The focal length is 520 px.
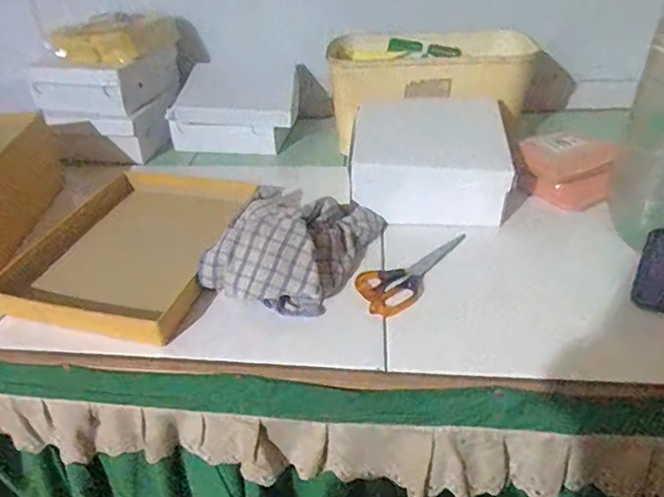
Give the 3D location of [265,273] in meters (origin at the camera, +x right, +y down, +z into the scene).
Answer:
(-0.066, 0.025, 0.505)

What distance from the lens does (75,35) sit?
28.68 inches

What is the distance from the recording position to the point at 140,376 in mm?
484

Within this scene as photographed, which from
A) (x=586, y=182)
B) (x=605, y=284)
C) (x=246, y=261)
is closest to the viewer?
(x=246, y=261)

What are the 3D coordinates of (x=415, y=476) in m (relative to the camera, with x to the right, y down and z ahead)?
(0.078, 0.216, 0.494)

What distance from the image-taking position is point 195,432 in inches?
20.09

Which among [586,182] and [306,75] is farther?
[306,75]

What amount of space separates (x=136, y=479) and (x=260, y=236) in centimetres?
32.0

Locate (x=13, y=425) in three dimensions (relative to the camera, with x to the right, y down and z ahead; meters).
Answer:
(-0.343, 0.191, 0.531)

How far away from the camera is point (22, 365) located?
481 millimetres

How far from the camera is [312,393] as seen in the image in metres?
0.48

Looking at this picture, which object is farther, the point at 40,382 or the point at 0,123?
the point at 0,123

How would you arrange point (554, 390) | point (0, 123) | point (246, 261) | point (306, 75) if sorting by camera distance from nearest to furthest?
point (554, 390) < point (246, 261) < point (0, 123) < point (306, 75)

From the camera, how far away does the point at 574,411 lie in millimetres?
459

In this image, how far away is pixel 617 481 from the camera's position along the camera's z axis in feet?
1.58

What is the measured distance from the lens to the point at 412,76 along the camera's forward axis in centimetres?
72.0

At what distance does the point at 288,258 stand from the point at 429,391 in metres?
0.18

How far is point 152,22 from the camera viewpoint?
31.03 inches

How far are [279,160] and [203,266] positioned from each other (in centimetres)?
32.9

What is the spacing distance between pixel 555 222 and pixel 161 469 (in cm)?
54.7

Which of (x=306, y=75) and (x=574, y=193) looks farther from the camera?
(x=306, y=75)

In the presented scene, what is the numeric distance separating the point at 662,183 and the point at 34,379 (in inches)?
25.85

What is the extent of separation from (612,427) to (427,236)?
272mm
